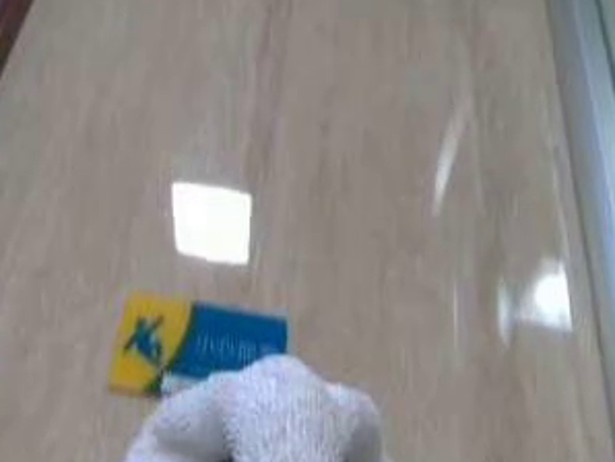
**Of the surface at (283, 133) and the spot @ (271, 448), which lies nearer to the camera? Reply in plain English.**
The spot @ (271, 448) is nearer the lens.

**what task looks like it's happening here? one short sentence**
It looks like a gripper or gloved hand is reaching for or handling a small item on a shiny surface.

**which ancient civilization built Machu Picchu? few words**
The Inca

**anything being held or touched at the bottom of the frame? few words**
Possibly the flat item, contact unclear

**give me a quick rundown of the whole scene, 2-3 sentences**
A glossy beige surface with faint streaks fills most of the view, with bright light reflections on it. Near the bottom left lies a flat yellow and blue item with a dark figure on its yellow part, partly covered by a whitish fuzzy shape. A greyish strip runs along the right edge and there's a dark reddish corner at top left.

